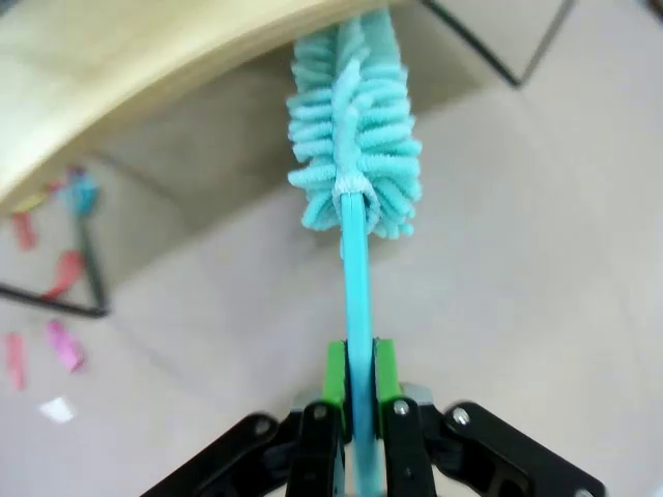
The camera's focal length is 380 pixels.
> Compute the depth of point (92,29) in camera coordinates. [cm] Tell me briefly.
From where the picture was taken, point (92,29) is about 12.4cm away.
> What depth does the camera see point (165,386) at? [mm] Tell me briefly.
From the lens, point (165,386) is about 235mm away.
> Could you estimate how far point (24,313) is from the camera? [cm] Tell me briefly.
The distance between the lens and point (24,313) is 25.1cm.
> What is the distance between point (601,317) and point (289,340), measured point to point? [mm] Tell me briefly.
The Euclidean distance from point (601,317) to point (289,340) measures 237mm.
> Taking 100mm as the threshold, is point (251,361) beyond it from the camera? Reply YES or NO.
YES
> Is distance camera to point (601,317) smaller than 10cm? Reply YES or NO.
NO
